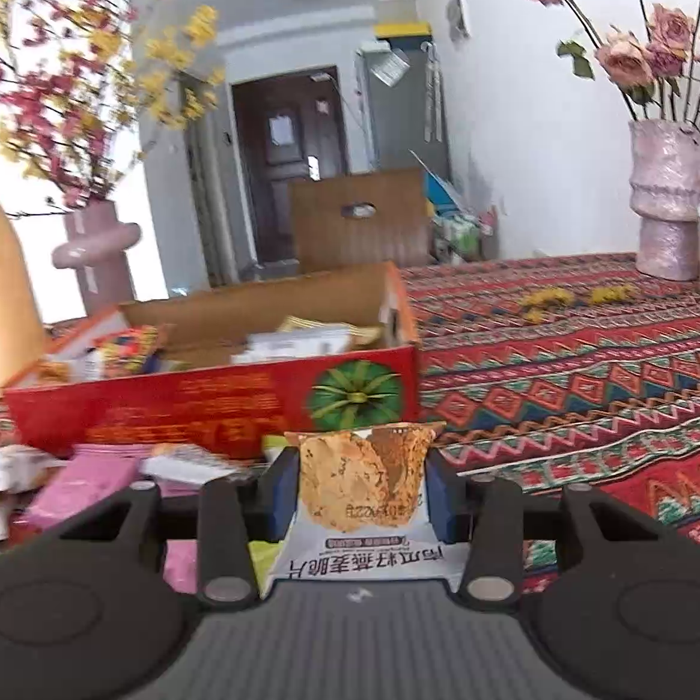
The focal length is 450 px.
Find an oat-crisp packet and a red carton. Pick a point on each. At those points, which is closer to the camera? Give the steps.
Oat-crisp packet: at (363, 490), depth ≈ 11.8 cm
Red carton: at (216, 405), depth ≈ 26.4 cm
Depths: 11.8 < 26.4
Answer: oat-crisp packet
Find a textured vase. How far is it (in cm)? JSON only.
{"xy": [666, 201], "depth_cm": 49.7}
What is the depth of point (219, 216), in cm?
365.1
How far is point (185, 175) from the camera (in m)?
3.136
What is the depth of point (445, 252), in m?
2.005
